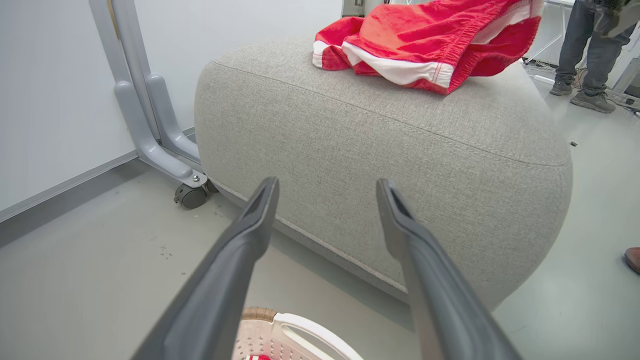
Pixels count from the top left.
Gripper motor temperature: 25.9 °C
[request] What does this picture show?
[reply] It shows a gripper's two dark fingers in front of a grey padded seat with a red and white garment lying on top.
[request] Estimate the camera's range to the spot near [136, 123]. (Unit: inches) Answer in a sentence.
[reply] From where the picture was taken, the spot near [136, 123] is about 21.1 in away.
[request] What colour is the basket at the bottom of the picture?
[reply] The basket is mostly white or cream, with a brown part on its rim.
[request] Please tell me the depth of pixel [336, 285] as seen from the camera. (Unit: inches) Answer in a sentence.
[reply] Pixel [336, 285] is at a depth of 17.5 in.
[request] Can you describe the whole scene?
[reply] A grey upholstered seat stands on a smooth pale floor, with a red and white piece of clothing on it and part of a basket below. To the left is a white panel on a grey frame with wheels. In the background on the right, someone's legs and shoes can be seen.
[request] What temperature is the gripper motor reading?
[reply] The gripper motor is reading 25.9 °C.
